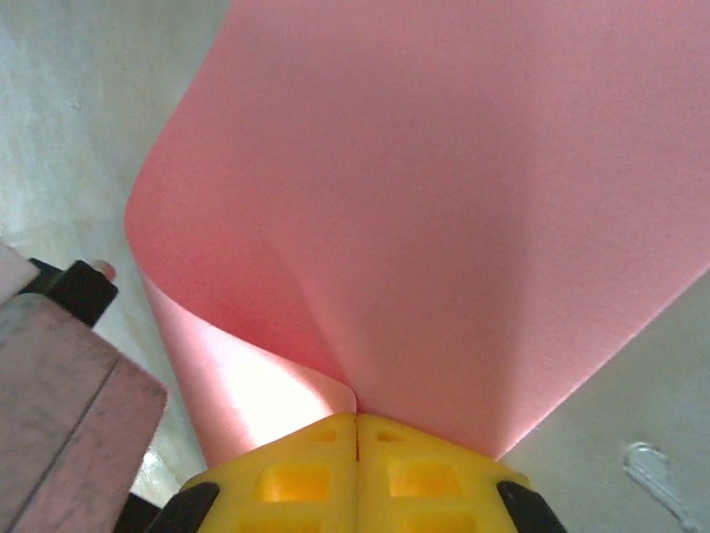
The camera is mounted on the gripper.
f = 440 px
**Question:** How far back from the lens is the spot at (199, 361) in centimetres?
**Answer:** 12.2 cm

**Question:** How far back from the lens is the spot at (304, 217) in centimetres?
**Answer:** 9.0 cm

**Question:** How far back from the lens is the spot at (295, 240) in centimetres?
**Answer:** 9.3 cm

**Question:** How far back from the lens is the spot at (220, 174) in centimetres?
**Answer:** 10.4 cm

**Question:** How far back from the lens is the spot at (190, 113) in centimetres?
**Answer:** 10.8 cm

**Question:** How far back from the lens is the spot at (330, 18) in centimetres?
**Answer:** 8.0 cm

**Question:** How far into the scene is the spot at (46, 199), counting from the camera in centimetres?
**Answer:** 17.4 cm

